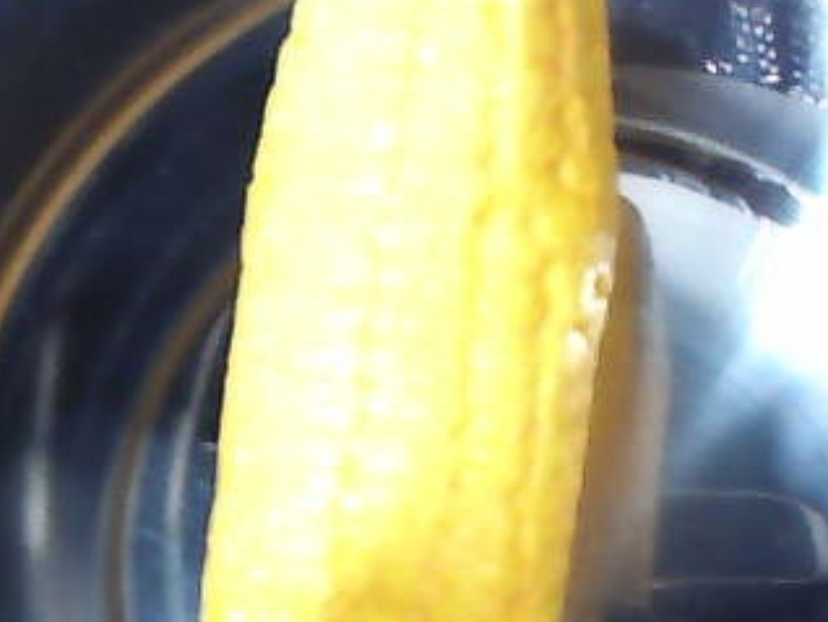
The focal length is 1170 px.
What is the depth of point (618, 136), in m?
0.17
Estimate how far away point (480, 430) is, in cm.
10.7
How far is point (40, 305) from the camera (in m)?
0.18
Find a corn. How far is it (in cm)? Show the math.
Position in the image: (428, 238)
Endpoints: (223, 419), (580, 457)
Apparent size = √((580 − 223)² + (457 − 419)²) = 359 px
Physical size ≈ 3.5 cm
Distance = focal length × physical size / apparent size = 1170 × 3.5 / 359 = 11.4 cm
